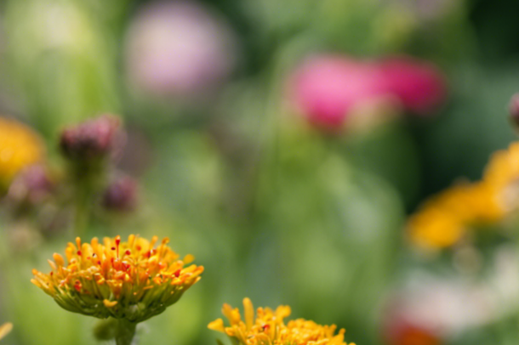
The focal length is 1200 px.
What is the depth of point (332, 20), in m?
0.175
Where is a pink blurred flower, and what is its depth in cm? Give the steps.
Location: (362, 88)
Edges: (288, 93), (444, 83)
Size in the image = √((444 - 288)² + (93 - 83)²) = 156 px
Actual size ≈ 2.0 cm
Distance from the camera = focal length · actual size / size in the image = 1200 · 2.0 / 156 = 15.4 cm
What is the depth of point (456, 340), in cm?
14.6
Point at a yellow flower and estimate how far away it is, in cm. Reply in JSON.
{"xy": [118, 277], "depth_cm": 6.3}
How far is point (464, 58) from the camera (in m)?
0.205
